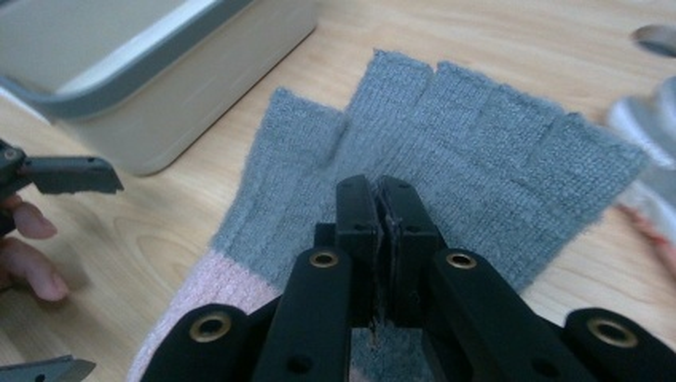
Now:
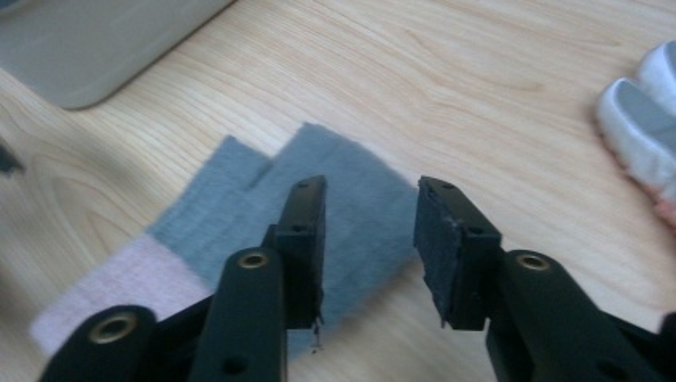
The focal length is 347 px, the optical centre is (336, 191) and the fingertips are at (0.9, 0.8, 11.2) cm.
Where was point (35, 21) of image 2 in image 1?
[132, 112]
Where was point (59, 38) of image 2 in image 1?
[145, 122]
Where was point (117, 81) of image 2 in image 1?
[180, 149]
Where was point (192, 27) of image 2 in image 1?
[236, 98]
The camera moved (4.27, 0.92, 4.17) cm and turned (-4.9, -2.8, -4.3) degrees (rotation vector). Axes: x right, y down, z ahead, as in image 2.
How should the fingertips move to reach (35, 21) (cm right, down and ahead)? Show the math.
Match in image 1: (132, 112)
Lens distortion: small
Corrected for the turn = (132, 112) rotated by (4.9, 2.8, 4.3) degrees = (157, 68)
Shift in x = 157 - 35 = 122 px
Pixels from centre = 157 - 336 = -179 px
Depth = (focal length · move right - pixels from centre · move ahead) / shift = (347 · 4.27 - (-179) · 4.17) / 122 = (1481.69 - (-746.43)) / 122 = 2228.12 / 122 = 18.3 cm
Right of the camera ≈ -16.0 cm
Down from the camera ≈ -9.1 cm
Offset = (right, down, depth) - fingertips = (-16.0, -9.1, 18.3) - (0.9, 0.8, 11.2) = (-16.9, -9.9, 7.1) cm
If I closed now, would that point be between the fingertips? no
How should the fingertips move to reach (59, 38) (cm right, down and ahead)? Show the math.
Match in image 1: (145, 122)
Lens distortion: small
Corrected for the turn = (145, 122) rotated by (4.9, 2.8, 4.3) degrees = (169, 79)
Shift in x = 169 - 59 = 110 px
Pixels from centre = 169 - 336 = -167 px
Depth = (focal length · move right - pixels from centre · move ahead) / shift = (347 · 4.27 - (-167) · 4.17) / 110 = (1481.69 - (-696.39)) / 110 = 2178.08 / 110 = 19.8 cm
Right of the camera ≈ -16.0 cm
Down from the camera ≈ -8.8 cm
Offset = (right, down, depth) - fingertips = (-16.0, -8.8, 19.8) - (0.9, 0.8, 11.2) = (-16.9, -9.6, 8.6) cm
If I closed now, would that point be between the fingertips? no
